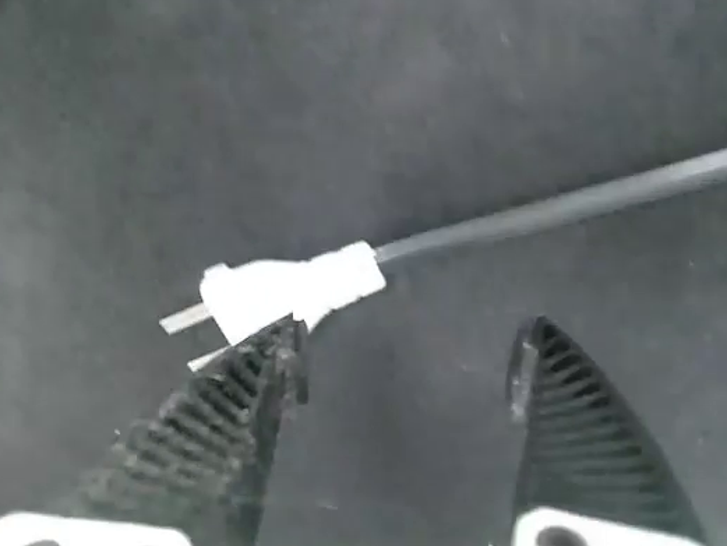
More than 10 cm between the camera and the two-prong plug located at <279, 293>? True or false?
true
Work out how far point <177, 482> is from the camera's viewpoint.
8.7 cm
Checking: how far is point <613, 372> from my camera right now?
16.7 cm
For this photo, is point <239, 344> or point <232, 510> closer to the camera?
point <232, 510>
Okay, how far behind point <568, 524> does point <148, 233> sit?
7.4 cm
Check: point <609, 483> nearer than 19 cm to camera? True or false?
true
What's the 3D distance point <148, 233> to the two-prong plug located at <279, 293>?
3.5 cm
